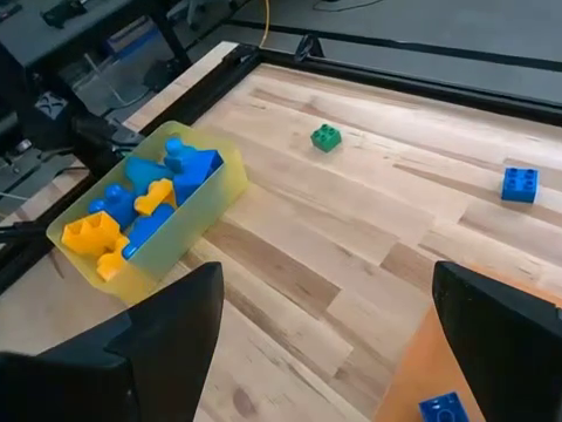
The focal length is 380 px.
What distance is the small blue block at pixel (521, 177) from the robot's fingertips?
The small blue block at pixel (521, 177) lies roughly 39.5 centimetres from the fingertips.
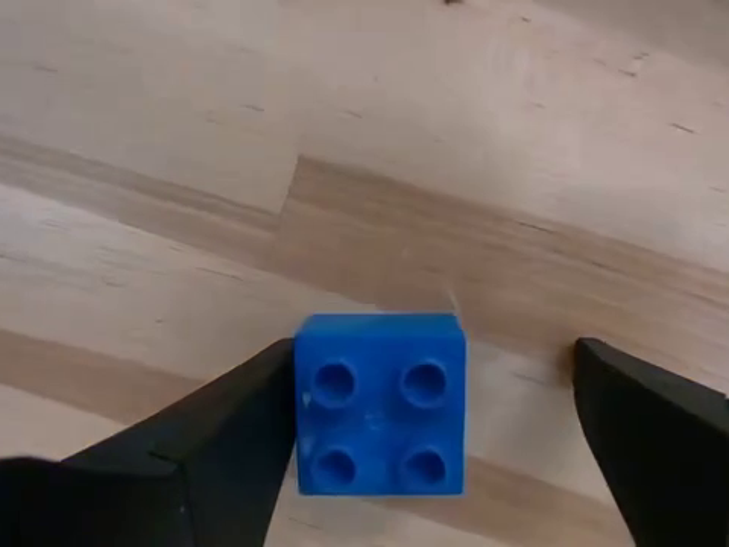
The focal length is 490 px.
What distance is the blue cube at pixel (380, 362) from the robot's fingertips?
The blue cube lies roughly 2.8 centimetres from the fingertips.
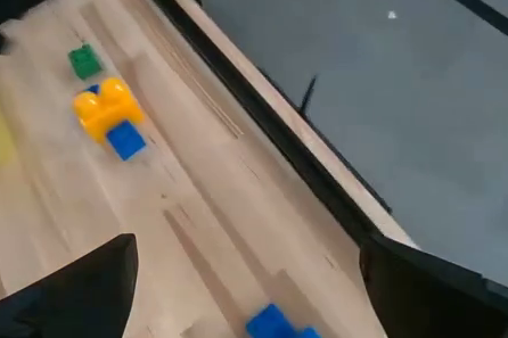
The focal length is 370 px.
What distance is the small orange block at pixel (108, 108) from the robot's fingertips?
The small orange block at pixel (108, 108) lies roughly 33.8 centimetres from the fingertips.
